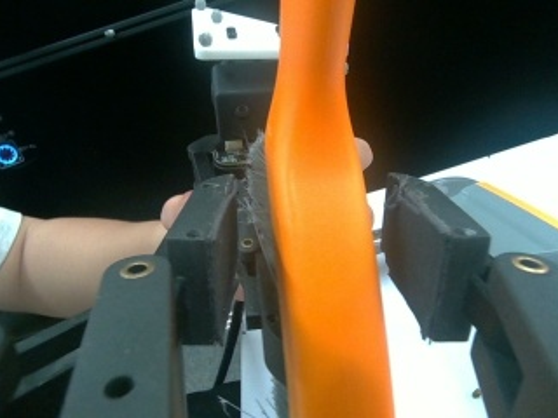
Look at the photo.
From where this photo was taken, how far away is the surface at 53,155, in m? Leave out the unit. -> 1.115
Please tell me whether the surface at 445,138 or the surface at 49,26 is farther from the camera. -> surface at 445,138
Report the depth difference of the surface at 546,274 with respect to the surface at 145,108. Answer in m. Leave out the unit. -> -1.003
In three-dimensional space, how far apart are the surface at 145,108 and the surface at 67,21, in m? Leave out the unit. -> 0.276
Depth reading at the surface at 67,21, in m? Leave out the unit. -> 0.965
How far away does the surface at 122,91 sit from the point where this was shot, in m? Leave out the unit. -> 1.044
